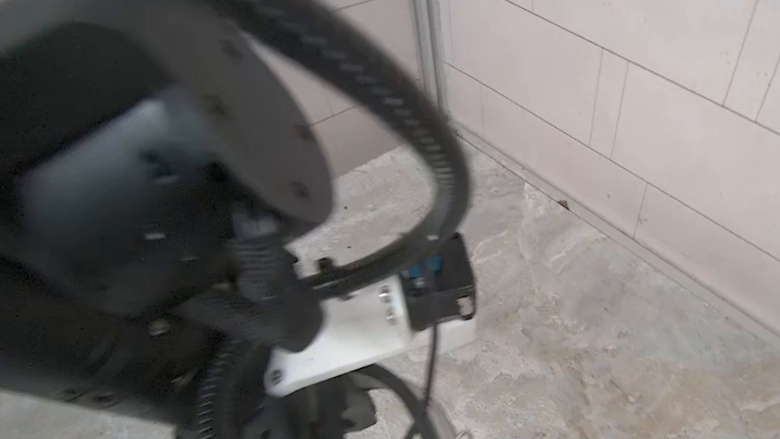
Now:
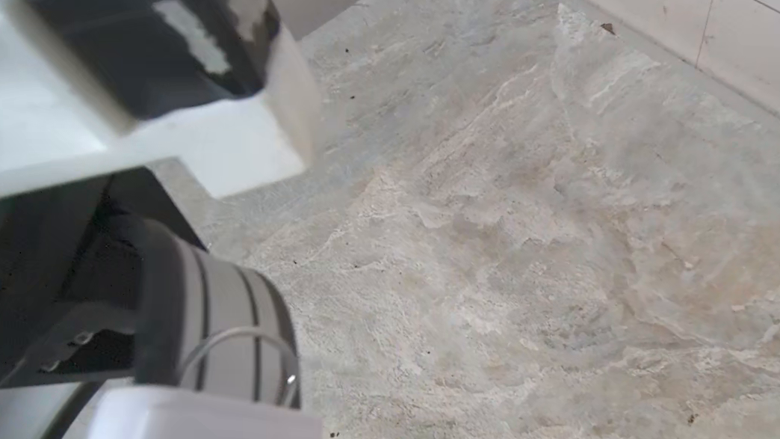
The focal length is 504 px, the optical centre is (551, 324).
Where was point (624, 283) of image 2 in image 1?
[580, 414]
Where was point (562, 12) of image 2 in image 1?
[527, 189]
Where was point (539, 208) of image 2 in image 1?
[509, 347]
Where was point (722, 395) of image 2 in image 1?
out of view
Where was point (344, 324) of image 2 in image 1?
out of view
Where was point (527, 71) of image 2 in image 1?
[500, 234]
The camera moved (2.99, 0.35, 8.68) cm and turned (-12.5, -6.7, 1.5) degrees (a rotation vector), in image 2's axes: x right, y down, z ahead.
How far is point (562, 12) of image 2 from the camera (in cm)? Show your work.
Same point in image 1: (527, 189)
Lens distortion: small, but non-square pixels can throw off triangulation
Depth ≈ 58.6 cm
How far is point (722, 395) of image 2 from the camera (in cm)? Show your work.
Same point in image 1: out of view, so can't triangulate
Depth ≈ 39.1 cm
